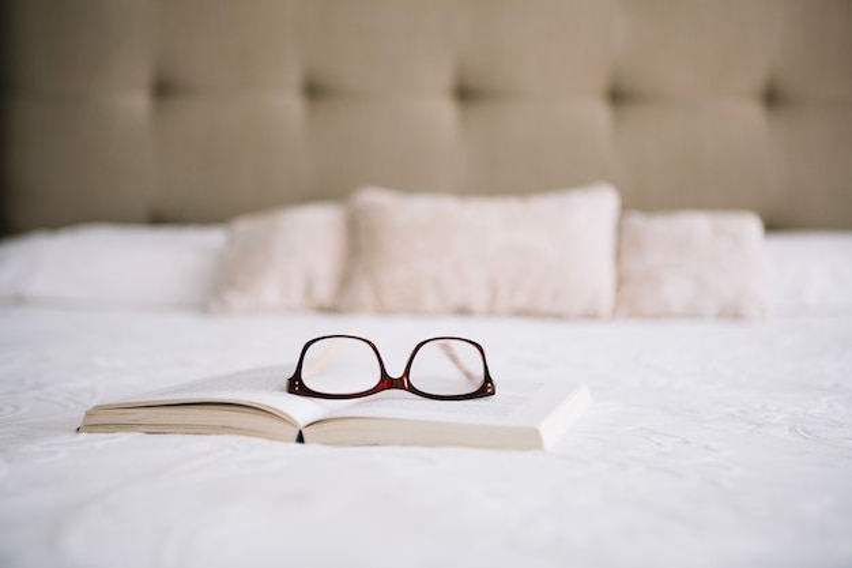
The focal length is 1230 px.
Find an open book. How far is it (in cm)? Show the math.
Location: (349, 417)
Endpoints: (87, 413), (573, 417)
Apparent span = √((573 - 87)² + (417 - 413)²) = 486 px
True span ≈ 29.8 cm
Distance from the camera = focal length × true span / apparent span = 1230 × 29.8 / 486 = 75.4 cm
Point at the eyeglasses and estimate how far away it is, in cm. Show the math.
Location: (372, 376)
Endpoints: (296, 368), (489, 373)
Apparent span = √((489 - 296)² + (373 - 368)²) = 193 px
True span ≈ 14.2 cm
Distance from the camera = focal length × true span / apparent span = 1230 × 14.2 / 193 = 90.5 cm
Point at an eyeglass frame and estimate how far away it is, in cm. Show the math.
Location: (385, 377)
Endpoints: (287, 380), (489, 375)
Apparent span = √((489 - 287)² + (380 - 375)²) = 202 px
True span ≈ 13.0 cm
Distance from the camera = focal length × true span / apparent span = 1230 × 13.0 / 202 = 79.2 cm
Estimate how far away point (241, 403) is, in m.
0.751
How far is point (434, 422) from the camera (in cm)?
72.7
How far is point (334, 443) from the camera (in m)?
0.739
